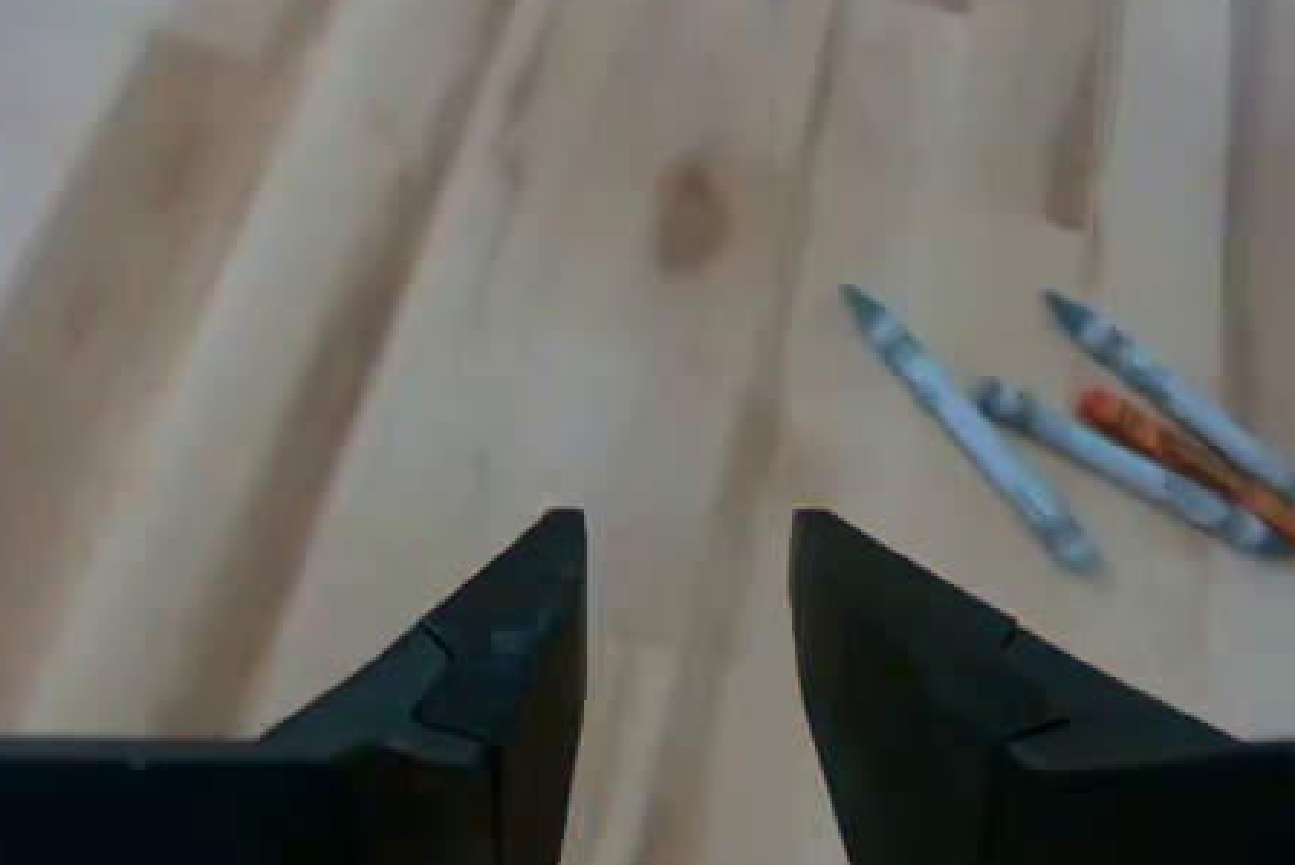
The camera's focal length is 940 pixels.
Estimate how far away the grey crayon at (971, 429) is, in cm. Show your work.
Physical size ≈ 9.6 cm
Edges: (847, 287), (1092, 568)
Apparent size = √((1092 − 847)² + (568 − 287)²) = 373 px
Distance from the camera = focal length × physical size ÷ apparent size = 940 × 9.6 ÷ 373 = 24.2 cm
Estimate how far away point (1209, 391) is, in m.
0.262
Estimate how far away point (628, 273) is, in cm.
24.6
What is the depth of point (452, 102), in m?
0.254
